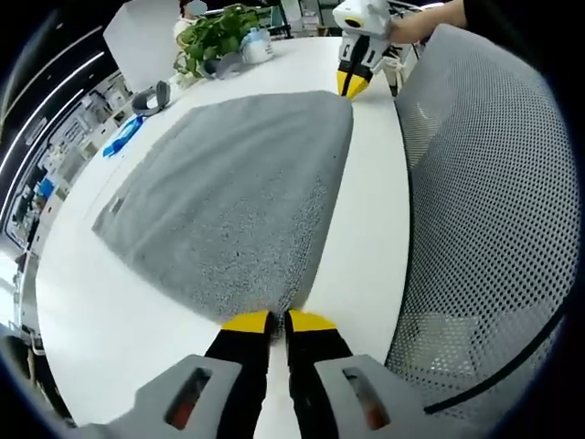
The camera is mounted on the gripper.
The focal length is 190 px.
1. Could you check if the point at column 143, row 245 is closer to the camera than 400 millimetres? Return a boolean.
true
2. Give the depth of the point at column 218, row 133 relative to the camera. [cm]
26.1 centimetres
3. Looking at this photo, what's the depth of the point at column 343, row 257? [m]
0.138 metres
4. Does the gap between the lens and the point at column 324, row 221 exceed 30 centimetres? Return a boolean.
false
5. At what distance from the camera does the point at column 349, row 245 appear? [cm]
14.2 centimetres
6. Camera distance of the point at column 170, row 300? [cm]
14.1 centimetres
